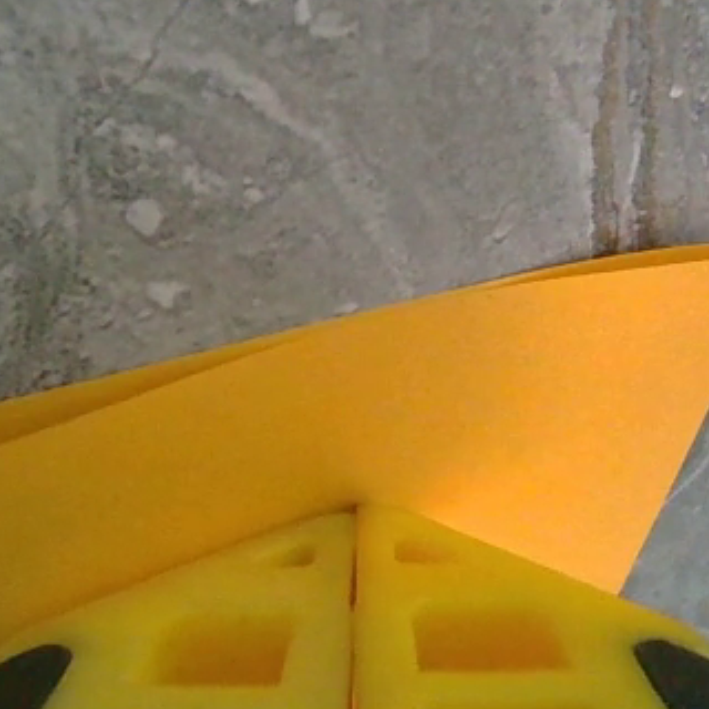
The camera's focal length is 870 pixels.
To point right at the paper at (280,428), the image-frame shift for the gripper is up.
As far as I can tell, the paper at (280,428) is 3.0 in from the camera.
Measured sideways from the fingers, the position of the paper at (280,428) is 0.2 in to the left.
